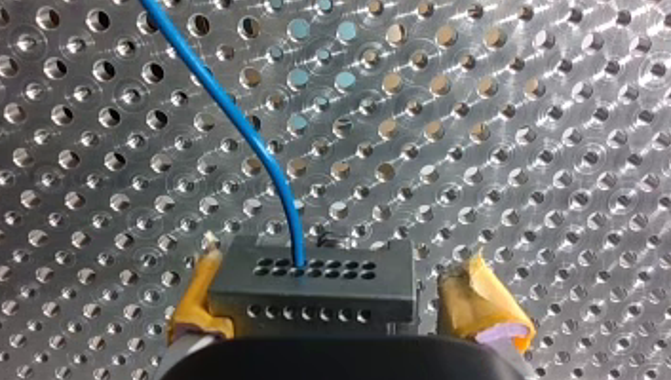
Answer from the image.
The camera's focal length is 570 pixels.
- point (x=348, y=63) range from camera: 24.0 cm
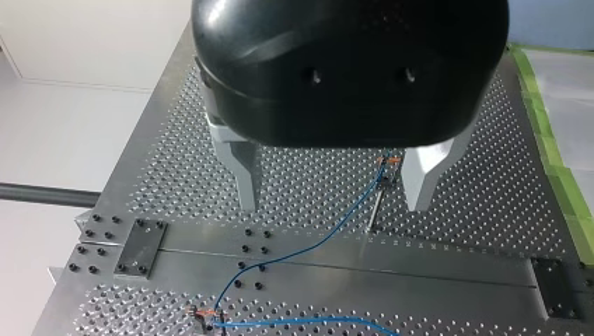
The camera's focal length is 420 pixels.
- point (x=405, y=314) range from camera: 60.3 cm
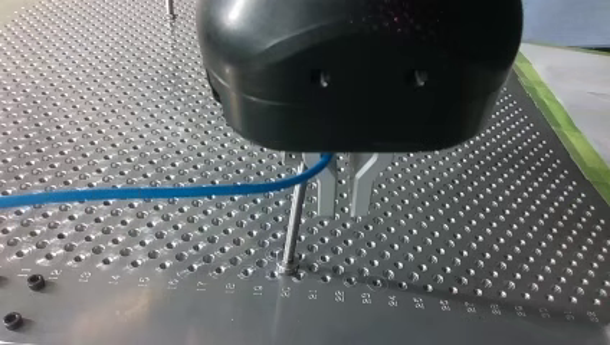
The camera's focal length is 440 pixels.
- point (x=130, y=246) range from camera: 33.0 cm
